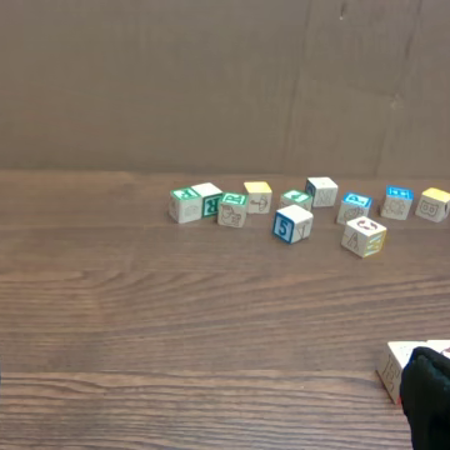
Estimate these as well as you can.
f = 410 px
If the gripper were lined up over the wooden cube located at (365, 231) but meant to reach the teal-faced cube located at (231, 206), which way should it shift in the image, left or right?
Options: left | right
left
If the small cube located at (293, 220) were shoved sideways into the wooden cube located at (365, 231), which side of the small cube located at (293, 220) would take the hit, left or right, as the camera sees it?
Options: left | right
right
